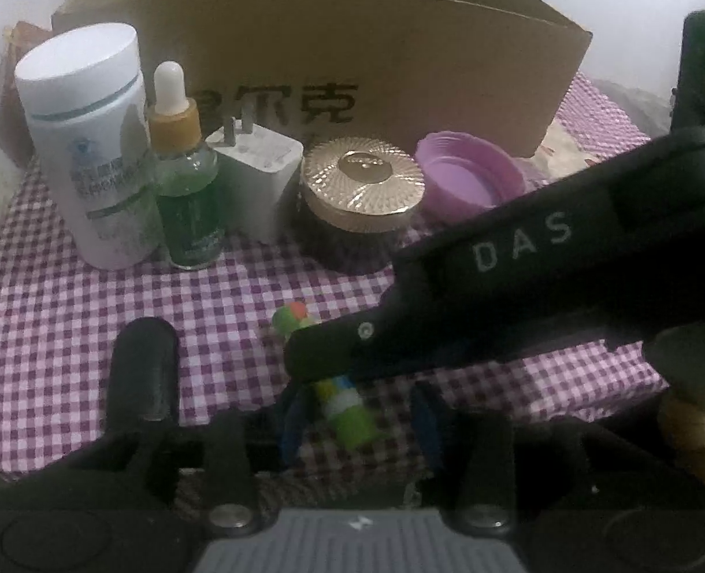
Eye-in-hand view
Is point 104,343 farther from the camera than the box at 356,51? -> No.
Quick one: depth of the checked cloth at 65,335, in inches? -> It's about 6.6in away.
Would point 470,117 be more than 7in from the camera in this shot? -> Yes.
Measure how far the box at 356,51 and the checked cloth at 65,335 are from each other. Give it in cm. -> About 20.0cm, straight-line.
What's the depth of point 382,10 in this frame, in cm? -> Somewhere near 18.3cm.
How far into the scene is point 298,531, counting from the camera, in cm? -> Its depth is about 5.7cm.
